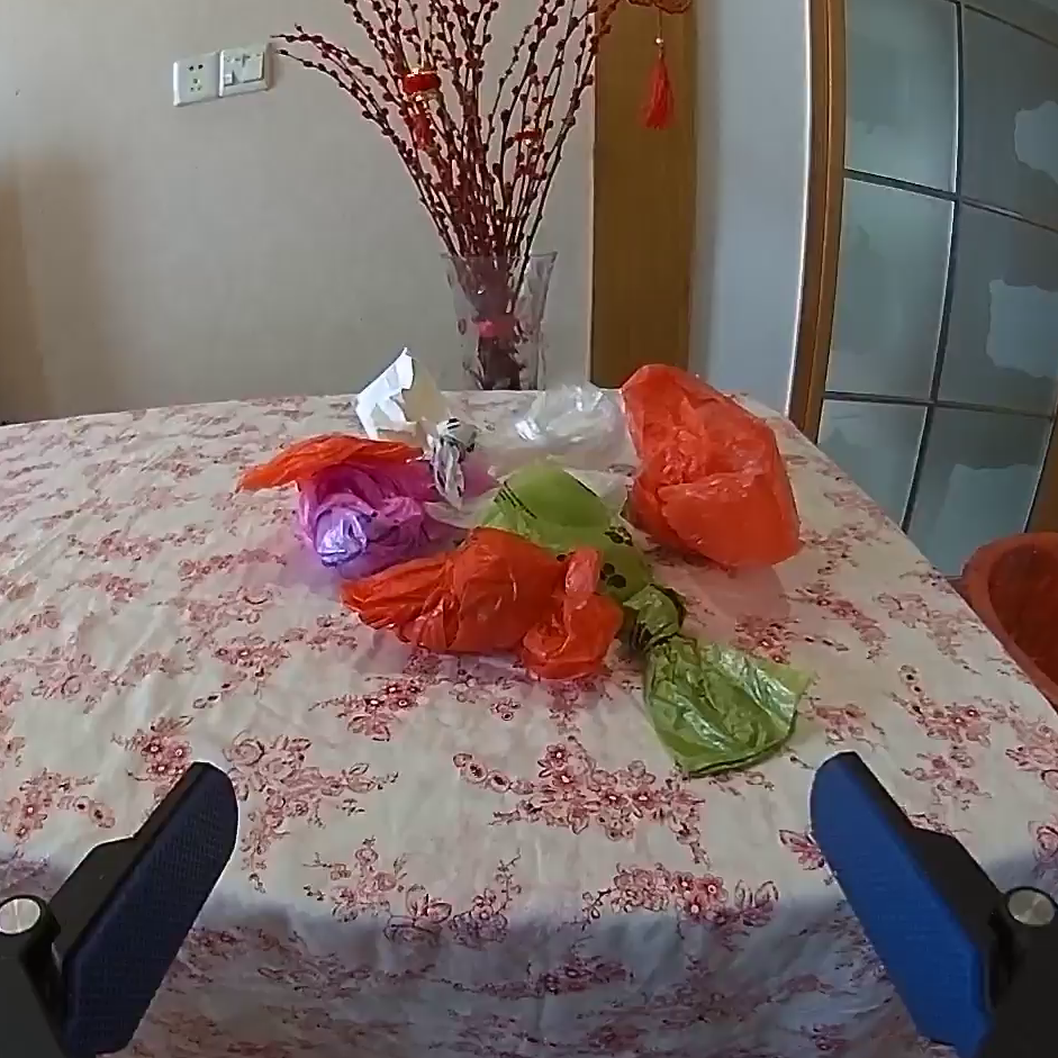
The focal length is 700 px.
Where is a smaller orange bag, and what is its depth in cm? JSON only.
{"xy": [494, 594], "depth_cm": 29.8}
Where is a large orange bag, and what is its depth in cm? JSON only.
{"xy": [712, 488], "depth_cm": 34.7}
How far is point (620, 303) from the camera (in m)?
1.046
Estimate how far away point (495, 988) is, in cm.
22.4
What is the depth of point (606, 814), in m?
0.239
